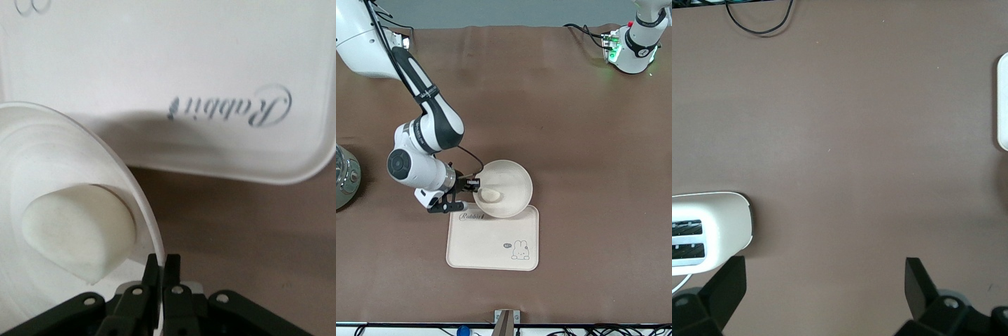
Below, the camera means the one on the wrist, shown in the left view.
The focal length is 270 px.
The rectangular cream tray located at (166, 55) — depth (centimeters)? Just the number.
19.8
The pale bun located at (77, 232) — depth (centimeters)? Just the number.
15.6
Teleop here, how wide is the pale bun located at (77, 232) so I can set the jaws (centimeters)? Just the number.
6.5
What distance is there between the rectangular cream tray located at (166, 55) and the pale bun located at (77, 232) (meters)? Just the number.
0.135
